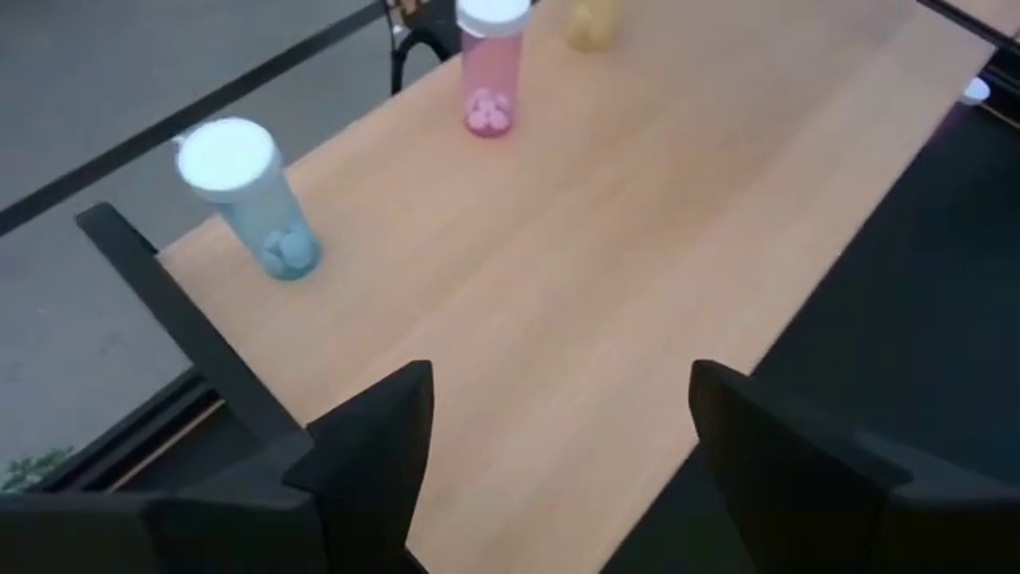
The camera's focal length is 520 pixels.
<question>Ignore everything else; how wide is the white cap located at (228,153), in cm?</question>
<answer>~2.7 cm.</answer>
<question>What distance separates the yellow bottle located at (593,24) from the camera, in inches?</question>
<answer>~9.9 in.</answer>
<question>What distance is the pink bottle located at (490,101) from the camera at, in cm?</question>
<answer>~21.7 cm.</answer>
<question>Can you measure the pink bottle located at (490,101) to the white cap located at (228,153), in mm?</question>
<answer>~108 mm.</answer>
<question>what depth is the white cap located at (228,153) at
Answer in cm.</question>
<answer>~14.7 cm.</answer>
